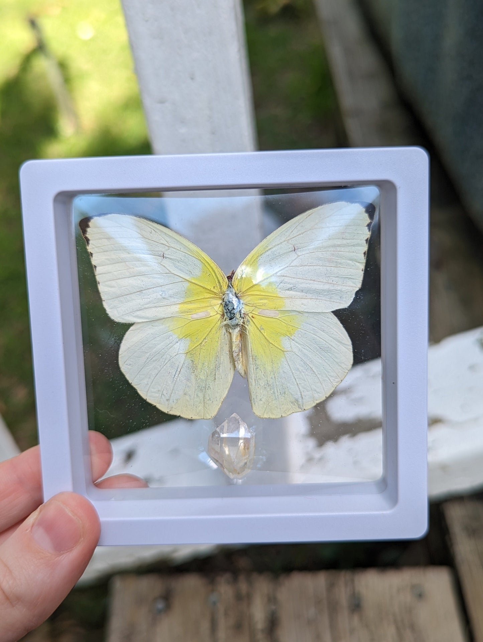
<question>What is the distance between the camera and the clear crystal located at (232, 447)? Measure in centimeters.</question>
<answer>Somewhere near 17.1 centimeters.</answer>
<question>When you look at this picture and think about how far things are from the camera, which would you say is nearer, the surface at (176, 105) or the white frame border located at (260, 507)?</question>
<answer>The white frame border located at (260, 507).</answer>
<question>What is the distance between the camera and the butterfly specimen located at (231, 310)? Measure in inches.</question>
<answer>Somewhere near 6.3 inches.</answer>
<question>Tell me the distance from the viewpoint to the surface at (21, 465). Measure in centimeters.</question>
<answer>The surface at (21, 465) sits about 20.0 centimeters away.</answer>
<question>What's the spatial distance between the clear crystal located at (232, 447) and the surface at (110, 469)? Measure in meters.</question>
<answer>It's about 0.033 meters.</answer>
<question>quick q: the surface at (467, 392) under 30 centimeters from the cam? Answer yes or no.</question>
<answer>yes</answer>
